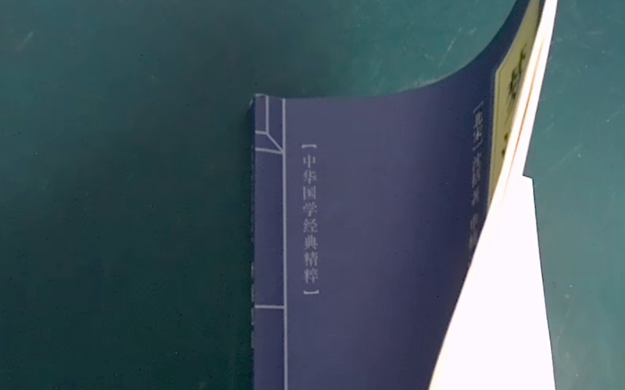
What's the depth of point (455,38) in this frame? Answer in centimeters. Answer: 23.0cm or so.
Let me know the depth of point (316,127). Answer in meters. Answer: It's 0.176m away.
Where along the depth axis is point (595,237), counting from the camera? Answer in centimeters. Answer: The camera is 23.5cm from point (595,237).
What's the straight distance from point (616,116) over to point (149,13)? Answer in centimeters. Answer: My estimate is 22.7cm.
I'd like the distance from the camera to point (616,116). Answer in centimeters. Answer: 26.6cm from the camera.
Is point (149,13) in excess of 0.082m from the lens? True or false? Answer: true
